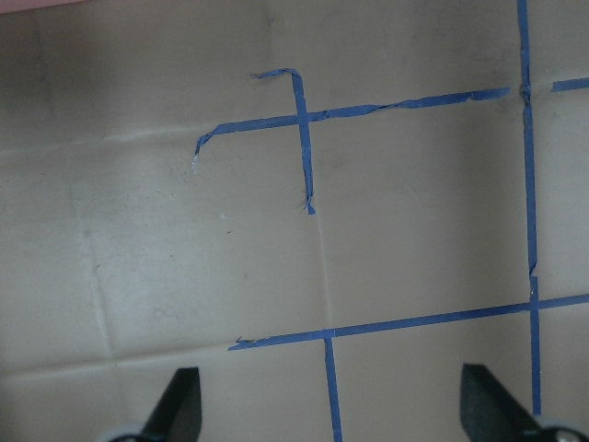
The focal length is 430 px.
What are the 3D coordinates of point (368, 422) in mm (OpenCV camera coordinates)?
(86, 239, 509)

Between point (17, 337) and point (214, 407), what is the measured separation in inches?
9.28

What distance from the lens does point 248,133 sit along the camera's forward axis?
1.479 ft

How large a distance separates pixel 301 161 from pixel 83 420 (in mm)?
393

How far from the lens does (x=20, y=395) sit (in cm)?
49.1

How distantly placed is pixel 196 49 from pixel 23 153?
0.212m

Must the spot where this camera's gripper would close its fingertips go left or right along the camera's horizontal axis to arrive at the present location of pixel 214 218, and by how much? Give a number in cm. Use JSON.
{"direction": "left", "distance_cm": 10.0}

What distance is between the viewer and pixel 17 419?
495 mm

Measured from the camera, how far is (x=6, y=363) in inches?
19.05

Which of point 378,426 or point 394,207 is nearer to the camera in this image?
point 394,207

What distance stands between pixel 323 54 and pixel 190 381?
0.383m

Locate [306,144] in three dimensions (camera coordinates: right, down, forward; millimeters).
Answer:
(11, -82, 455)

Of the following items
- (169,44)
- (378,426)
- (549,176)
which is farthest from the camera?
(378,426)

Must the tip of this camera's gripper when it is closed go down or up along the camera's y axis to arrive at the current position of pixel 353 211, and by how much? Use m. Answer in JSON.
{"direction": "up", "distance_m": 0.068}

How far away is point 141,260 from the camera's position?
46.9 centimetres

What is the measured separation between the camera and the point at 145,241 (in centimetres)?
46.6

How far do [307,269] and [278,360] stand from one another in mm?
113

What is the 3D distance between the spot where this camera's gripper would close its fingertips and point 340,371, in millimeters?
359

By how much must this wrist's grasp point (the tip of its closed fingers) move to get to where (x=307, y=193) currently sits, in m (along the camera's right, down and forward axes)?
(0.001, -0.087, 0.303)

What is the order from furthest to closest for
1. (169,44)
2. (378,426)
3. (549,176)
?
(378,426), (549,176), (169,44)

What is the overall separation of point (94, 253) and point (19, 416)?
8.66 inches

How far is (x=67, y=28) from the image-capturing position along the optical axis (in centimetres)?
42.9

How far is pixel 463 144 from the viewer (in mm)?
459

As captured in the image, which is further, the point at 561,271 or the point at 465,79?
the point at 561,271

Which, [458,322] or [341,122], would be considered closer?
[341,122]

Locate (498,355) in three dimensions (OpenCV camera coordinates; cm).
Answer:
(23.6, 15.8, 50.0)

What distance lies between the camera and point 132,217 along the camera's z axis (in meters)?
0.461
